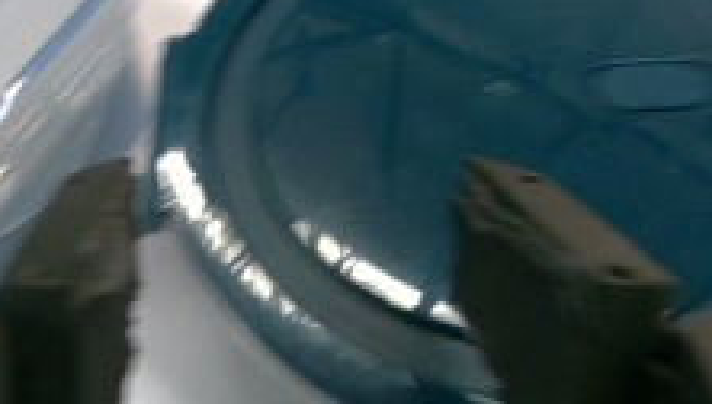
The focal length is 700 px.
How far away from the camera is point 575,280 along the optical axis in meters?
0.076

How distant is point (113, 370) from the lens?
0.075 m

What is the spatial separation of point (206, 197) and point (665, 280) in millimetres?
92

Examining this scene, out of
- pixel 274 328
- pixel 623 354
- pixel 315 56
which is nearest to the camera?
pixel 623 354

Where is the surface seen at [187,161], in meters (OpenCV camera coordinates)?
(-0.037, -0.009, 0.147)

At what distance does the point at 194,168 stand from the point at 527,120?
0.071 meters

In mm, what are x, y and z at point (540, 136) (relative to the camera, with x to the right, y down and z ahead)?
(37, -14, 150)

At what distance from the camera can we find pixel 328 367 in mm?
125

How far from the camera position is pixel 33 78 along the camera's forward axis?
0.543 ft

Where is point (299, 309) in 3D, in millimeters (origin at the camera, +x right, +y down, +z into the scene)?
(-11, 20, 131)

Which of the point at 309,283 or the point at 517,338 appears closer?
the point at 517,338

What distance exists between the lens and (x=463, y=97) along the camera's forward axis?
0.155m

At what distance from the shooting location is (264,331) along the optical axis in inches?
5.04

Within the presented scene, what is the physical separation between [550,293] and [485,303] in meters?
0.015

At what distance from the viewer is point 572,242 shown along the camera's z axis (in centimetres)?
8.2

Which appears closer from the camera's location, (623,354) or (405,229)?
(623,354)

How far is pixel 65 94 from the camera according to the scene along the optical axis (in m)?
0.181

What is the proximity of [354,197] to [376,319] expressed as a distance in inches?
1.02

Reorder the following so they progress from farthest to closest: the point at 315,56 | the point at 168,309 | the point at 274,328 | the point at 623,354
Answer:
the point at 168,309 → the point at 315,56 → the point at 274,328 → the point at 623,354

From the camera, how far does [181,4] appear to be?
0.267 m

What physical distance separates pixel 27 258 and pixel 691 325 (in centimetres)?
6.7

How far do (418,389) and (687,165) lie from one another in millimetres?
70

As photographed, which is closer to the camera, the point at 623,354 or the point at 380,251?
the point at 623,354
